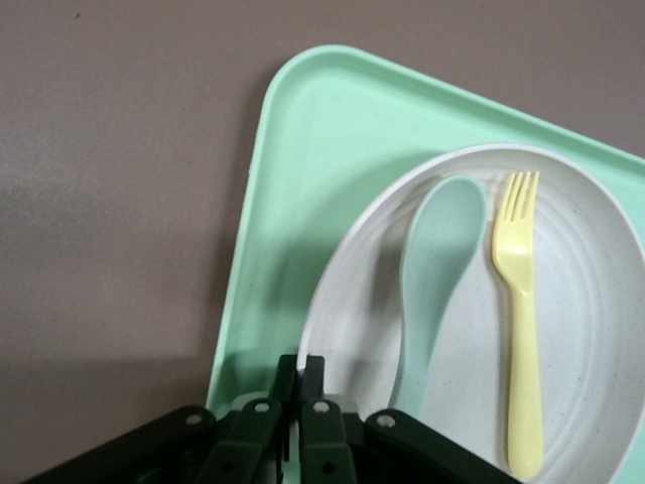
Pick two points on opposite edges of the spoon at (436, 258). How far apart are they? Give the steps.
Real size ≈ 8.4 cm
Endpoints: (398, 367), (466, 176)
Size in the image = √((466 − 398)² + (367 − 176)²) = 203 px
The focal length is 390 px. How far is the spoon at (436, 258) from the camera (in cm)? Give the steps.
Distance from the camera = focal length × real size / size in the image = 390 × 8.4 / 203 = 16.1 cm
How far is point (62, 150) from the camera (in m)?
0.139
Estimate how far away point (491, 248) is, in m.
0.176
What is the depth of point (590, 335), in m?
0.191
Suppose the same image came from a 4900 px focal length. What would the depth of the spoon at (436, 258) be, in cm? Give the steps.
Distance from the camera = focal length × real size / size in the image = 4900 × 8.4 / 203 = 202.8 cm
